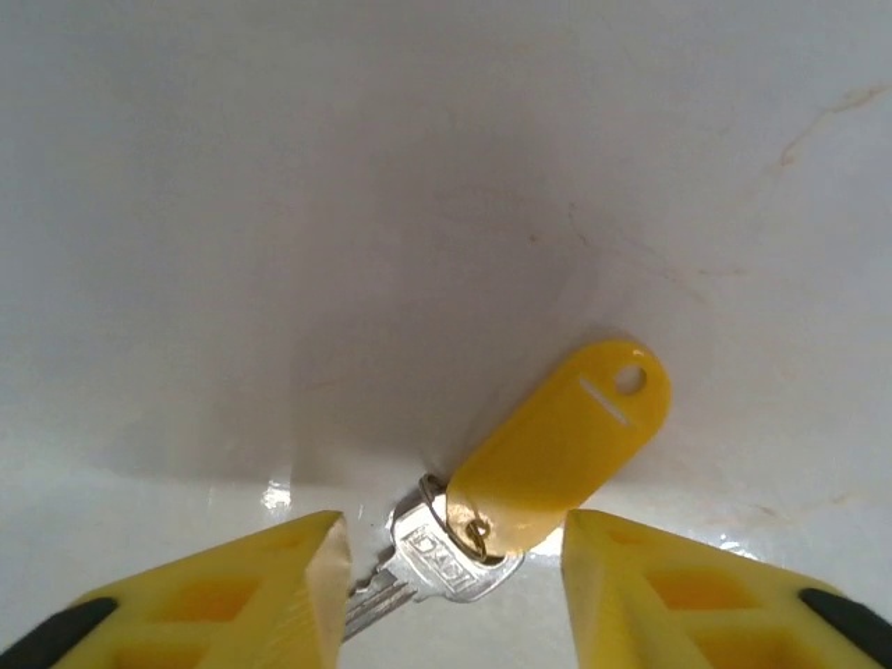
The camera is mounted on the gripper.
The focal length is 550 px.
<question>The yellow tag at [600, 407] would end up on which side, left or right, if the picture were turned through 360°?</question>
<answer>right</answer>
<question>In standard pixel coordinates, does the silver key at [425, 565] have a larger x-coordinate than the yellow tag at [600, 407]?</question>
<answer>no</answer>
